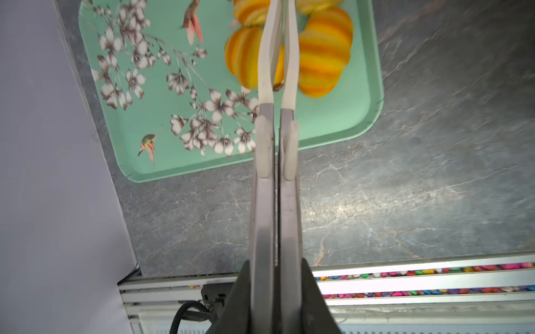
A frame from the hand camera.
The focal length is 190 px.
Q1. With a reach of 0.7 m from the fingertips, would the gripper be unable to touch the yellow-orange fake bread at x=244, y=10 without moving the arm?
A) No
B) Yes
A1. A

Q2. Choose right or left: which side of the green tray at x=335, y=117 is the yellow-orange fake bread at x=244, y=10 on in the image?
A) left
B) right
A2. A

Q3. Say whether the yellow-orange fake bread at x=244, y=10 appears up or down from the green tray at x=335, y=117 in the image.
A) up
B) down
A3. A

